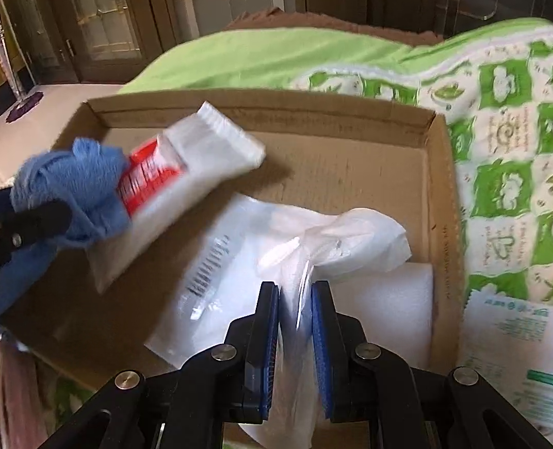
(1) Say how far the shallow cardboard box seen at (391, 162) is from the red label seen at (149, 176). In centimetres, please. Number only.
Solution: 16.0
(2) Please determine how far apart the surface at (189, 18) and the quilt seen at (546, 177) are. In centimetres, please. Number only.
Solution: 126.2
(3) Given the surface at (189, 18) and the red label seen at (149, 176), return the one closer to the camera.
Solution: red label seen at (149, 176)
(4) The surface at (281, 367) to the surface at (177, 180), how far, in centimetres? Number only.
Solution: 11.7
(5) Estimate the camera's range to the shallow cardboard box seen at (391, 162). In centimetres, please. Number only.
Solution: 20.9
(6) Estimate depth: the surface at (526, 216). In centimetres, please. Number only.
Solution: 15.9
(7) In terms of distance from the camera, does the surface at (281, 367) exceed the surface at (131, 258)?
Solution: nope
(8) Depth of the quilt seen at (546, 177) from the viewer, in centimetres? Number only.
Solution: 15.2
